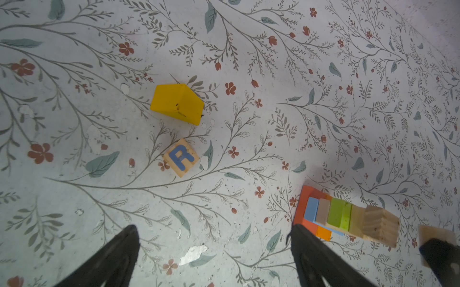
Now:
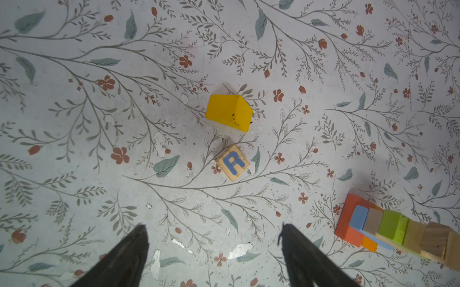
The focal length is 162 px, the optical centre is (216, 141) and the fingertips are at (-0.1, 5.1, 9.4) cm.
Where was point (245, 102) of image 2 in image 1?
[195, 94]
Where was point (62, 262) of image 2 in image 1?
out of view
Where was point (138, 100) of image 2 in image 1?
[67, 88]
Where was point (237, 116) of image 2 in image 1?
[182, 106]
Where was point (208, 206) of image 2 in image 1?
[155, 207]
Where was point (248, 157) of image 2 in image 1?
[200, 152]
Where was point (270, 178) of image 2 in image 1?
[224, 173]
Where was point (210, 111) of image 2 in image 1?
[155, 102]
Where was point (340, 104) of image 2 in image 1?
[291, 98]
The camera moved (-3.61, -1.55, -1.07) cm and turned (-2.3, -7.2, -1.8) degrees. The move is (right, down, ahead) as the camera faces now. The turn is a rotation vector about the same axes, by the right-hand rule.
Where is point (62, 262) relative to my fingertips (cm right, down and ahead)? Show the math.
Match in image 1: out of view, so can't triangulate
Estimated depth ≈ 16.5 cm
Right of the camera ≈ -15.8 cm
Down from the camera ≈ 11.6 cm
From the fingertips = (right, down, depth) − fingertips = (-15.8, 11.6, 16.5) − (-0.1, 5.1, 9.4) = (-15.7, 6.5, 7.1) cm
Would the fingertips close on that exact spot? no
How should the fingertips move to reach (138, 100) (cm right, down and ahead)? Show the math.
Match in image 1: (67, 88)
Lens distortion: small
With the camera's turn undone = (67, 88) rotated by (2.3, 7.2, 1.8) degrees = (101, 82)
Shift in x = 101 − 138 = -37 px
Pixels from centre = 101 − 216 = -115 px
Depth = (focal length × move right − pixels from centre × move ahead) / shift = (162 × (-3.61) − (-115) × (-1.07)) / (-37) = (-584.82 − 123.05) / (-37) = -707.87 / (-37) = 19.1 cm
Right of the camera ≈ -9.2 cm
Down from the camera ≈ -4.6 cm
From the fingertips = (right, down, depth) − fingertips = (-9.2, -4.6, 19.1) − (-0.1, 5.1, 9.4) = (-9.1, -9.7, 9.7) cm
Would the fingertips close on that exact spot? no
